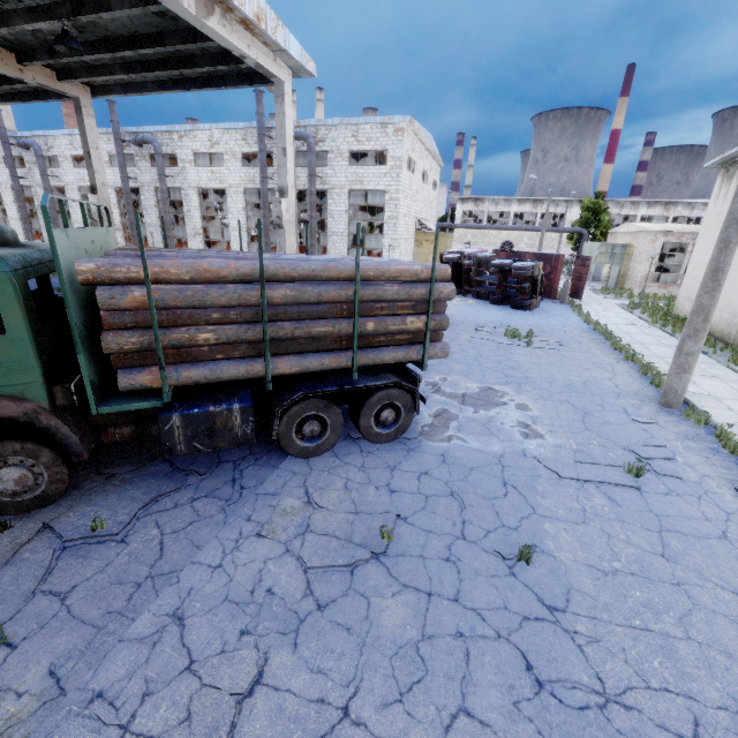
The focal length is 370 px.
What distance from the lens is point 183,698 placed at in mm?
3439

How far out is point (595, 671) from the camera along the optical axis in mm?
3799

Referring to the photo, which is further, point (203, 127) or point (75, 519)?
point (203, 127)

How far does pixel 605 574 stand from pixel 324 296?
5.56 metres

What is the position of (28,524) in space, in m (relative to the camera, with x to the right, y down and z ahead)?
(-4.80, 2.19, 5.20)

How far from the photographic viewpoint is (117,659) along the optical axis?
12.2 ft

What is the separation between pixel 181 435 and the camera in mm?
5762

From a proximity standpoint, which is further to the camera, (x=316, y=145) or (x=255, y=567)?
(x=316, y=145)

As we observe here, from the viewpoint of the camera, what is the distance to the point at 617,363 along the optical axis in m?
13.4

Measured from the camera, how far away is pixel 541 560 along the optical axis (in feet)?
16.6

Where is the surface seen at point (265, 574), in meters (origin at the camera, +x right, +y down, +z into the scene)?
(-1.31, 2.62, 4.70)

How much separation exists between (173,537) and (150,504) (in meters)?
0.93

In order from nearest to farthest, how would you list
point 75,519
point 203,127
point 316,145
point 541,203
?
point 75,519 → point 316,145 → point 203,127 → point 541,203

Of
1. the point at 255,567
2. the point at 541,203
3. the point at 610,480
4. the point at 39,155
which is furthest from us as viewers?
the point at 541,203

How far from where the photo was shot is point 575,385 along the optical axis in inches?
441

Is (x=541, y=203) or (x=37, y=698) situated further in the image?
(x=541, y=203)

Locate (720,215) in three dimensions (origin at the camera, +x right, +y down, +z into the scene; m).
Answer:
(17.48, -7.67, 18.38)

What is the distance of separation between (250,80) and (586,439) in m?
12.5

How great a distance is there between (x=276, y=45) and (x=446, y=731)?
12.1 meters

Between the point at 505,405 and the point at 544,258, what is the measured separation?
20.9 m

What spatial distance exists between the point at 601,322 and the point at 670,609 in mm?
18740

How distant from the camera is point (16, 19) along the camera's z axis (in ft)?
26.1

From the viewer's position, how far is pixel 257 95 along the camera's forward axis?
25.8m
